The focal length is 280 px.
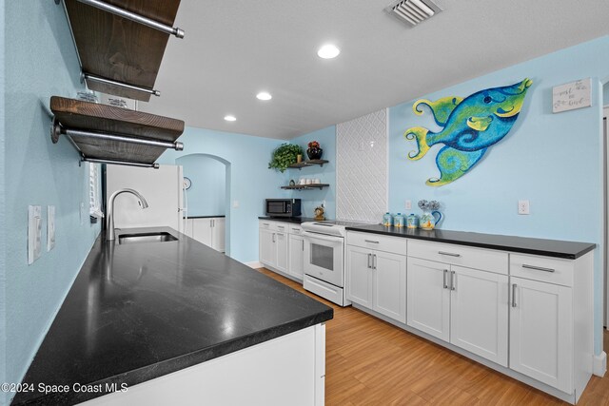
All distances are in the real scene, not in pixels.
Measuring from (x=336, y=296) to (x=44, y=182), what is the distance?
10.0 feet

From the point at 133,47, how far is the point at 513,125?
2742mm

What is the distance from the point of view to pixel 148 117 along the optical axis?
81 centimetres

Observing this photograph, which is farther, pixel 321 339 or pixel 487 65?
pixel 487 65

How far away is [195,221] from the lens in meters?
5.54

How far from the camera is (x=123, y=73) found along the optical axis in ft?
3.84

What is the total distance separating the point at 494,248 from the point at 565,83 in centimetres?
138

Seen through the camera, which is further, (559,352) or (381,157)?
(381,157)

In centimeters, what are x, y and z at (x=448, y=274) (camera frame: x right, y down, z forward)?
(117, 58, 226)

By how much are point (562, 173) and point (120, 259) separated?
307cm

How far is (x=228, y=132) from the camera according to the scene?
4.71 meters

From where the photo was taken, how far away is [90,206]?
5.95 ft

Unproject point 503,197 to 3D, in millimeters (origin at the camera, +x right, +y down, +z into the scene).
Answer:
(1737, -50, 2436)

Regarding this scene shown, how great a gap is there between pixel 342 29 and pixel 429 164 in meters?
1.76

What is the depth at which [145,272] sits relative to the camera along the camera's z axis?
126cm

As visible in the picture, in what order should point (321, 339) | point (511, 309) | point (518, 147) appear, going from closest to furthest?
1. point (321, 339)
2. point (511, 309)
3. point (518, 147)

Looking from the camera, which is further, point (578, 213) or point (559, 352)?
point (578, 213)

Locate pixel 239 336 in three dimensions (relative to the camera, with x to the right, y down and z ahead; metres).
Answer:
(-0.16, 0.33, 0.69)

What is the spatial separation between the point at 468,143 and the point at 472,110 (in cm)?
30

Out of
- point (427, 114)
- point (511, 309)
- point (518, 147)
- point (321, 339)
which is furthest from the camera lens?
point (427, 114)

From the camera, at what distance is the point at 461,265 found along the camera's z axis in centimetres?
218

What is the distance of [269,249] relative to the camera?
4.73 meters

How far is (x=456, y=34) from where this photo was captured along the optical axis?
1.90 metres
